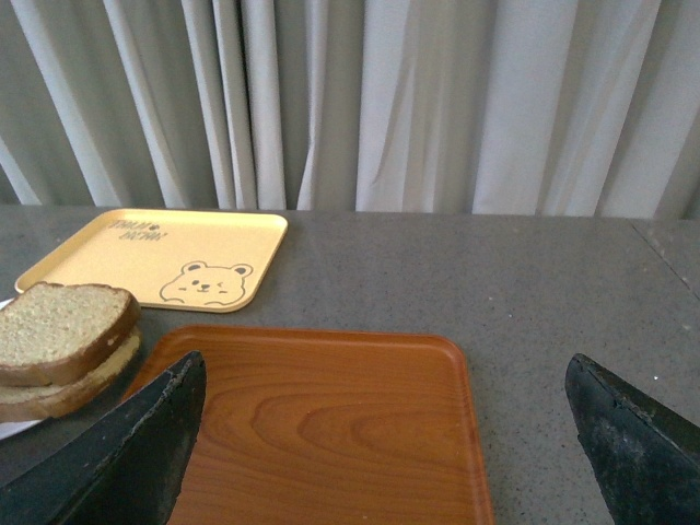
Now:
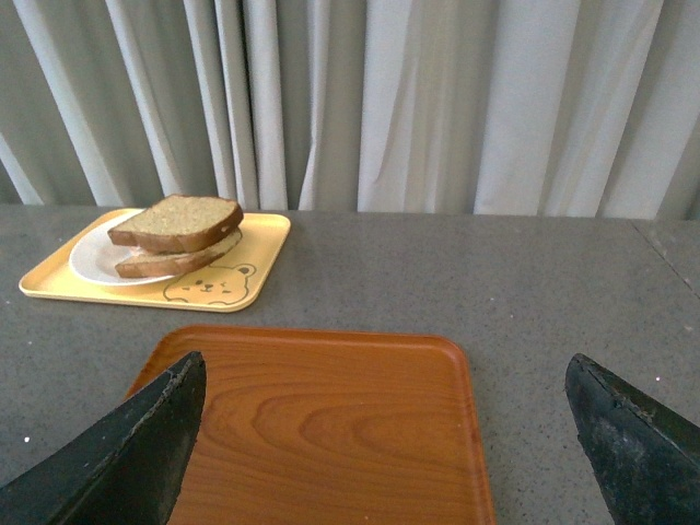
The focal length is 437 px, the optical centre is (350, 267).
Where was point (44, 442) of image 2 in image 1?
[42, 443]
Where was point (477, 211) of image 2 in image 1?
[475, 211]
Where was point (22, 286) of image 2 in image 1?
[18, 286]
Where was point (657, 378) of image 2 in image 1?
[655, 377]
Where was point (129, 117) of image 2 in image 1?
[127, 118]
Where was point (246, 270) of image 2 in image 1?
[243, 270]
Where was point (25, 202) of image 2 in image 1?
[23, 203]
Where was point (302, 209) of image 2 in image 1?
[300, 209]
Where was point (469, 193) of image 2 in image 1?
[468, 192]
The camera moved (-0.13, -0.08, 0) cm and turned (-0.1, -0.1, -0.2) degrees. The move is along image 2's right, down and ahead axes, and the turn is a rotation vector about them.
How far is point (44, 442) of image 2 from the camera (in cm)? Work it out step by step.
Same point in image 1: (42, 443)
Lens distortion: small
Without the rotation = (42, 443) rotated by (0.1, 0.1, 0.2) degrees = (43, 441)
Disparity in x = 43 − 44 = -1 px, too small to triangulate
Estimated depth ≈ 36.6 cm
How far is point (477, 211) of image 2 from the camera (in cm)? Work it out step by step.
Same point in image 1: (475, 211)
Lens distortion: small
Without the rotation = (475, 211) rotated by (0.1, 0.1, 0.2) degrees = (476, 211)
Disparity in x = 476 − 477 = -1 px, too small to triangulate
Estimated depth ≈ 68.6 cm
